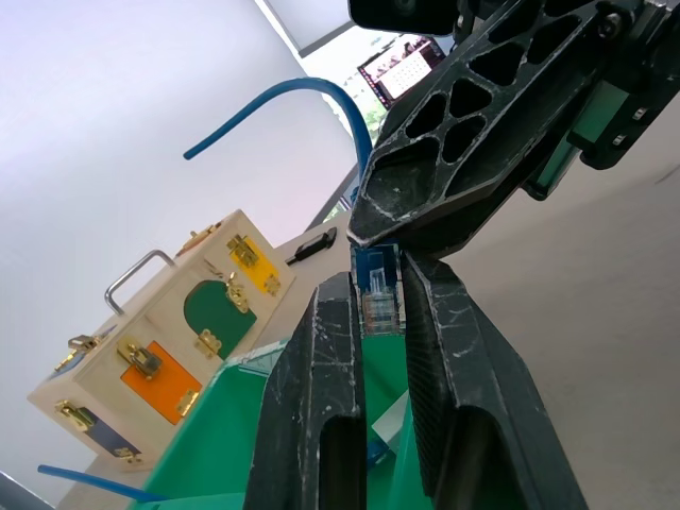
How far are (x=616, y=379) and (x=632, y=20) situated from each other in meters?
0.16

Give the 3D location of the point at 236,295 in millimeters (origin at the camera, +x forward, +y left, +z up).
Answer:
(528, 130, -50)

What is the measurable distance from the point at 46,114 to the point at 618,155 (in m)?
1.01

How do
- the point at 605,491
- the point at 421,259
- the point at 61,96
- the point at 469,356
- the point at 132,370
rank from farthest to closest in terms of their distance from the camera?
the point at 61,96 > the point at 132,370 > the point at 605,491 > the point at 421,259 > the point at 469,356

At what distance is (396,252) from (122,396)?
39.1 cm

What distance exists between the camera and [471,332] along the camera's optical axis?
6.7cm

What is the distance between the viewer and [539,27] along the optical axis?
90mm

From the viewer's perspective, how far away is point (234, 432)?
293mm

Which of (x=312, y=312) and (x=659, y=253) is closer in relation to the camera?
(x=312, y=312)

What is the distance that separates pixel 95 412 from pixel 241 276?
0.727 feet

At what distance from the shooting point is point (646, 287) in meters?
0.22

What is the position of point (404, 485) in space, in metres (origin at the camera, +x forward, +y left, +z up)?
(0.165, -0.026, -0.091)

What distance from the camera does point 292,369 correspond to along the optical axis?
2.62 inches

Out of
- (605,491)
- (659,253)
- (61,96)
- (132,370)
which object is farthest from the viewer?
(61,96)

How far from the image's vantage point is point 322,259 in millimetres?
639

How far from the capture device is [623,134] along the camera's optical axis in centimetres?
9.9

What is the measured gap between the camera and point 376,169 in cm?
9.8

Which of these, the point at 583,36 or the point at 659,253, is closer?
the point at 583,36

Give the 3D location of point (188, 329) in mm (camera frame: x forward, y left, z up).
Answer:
(460, 166, -81)

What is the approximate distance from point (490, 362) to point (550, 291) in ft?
0.77

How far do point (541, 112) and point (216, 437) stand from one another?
281mm

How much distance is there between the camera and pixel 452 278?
80mm

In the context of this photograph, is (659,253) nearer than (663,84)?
No
